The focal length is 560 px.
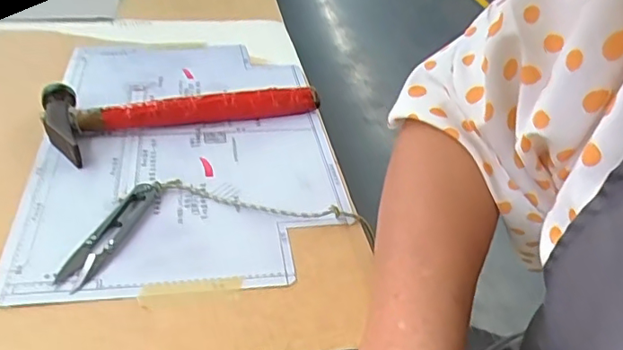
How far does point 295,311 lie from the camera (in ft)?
1.15

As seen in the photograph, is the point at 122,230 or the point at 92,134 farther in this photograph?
the point at 92,134

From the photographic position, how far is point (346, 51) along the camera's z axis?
7.843 ft

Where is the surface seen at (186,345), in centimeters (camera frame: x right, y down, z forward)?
(-7.4, 10.1, 32.9)

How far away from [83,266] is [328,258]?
16.3cm

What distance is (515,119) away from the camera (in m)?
0.31

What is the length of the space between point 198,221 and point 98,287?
0.09m

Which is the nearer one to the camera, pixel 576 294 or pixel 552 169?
pixel 576 294

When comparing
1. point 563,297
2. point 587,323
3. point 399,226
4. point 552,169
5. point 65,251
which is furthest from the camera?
point 65,251

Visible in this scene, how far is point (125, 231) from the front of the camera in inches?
15.33

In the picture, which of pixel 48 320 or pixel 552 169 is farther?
pixel 48 320

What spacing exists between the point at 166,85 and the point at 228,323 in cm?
30.9

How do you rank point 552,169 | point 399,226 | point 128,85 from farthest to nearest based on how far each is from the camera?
1. point 128,85
2. point 399,226
3. point 552,169

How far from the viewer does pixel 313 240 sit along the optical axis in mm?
410

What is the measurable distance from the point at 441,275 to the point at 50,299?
0.24 m

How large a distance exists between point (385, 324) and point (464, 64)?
172mm

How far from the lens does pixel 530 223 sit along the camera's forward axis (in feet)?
1.15

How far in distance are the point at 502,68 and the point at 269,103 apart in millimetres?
267

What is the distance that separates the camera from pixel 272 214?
1.369 feet

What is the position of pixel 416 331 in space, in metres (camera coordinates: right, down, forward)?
(0.052, 0.078, 0.277)

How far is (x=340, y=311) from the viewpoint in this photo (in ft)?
1.15

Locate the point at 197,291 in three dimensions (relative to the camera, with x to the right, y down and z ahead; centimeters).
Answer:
(-7.4, 7.5, 35.8)

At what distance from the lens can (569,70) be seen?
25.1 cm
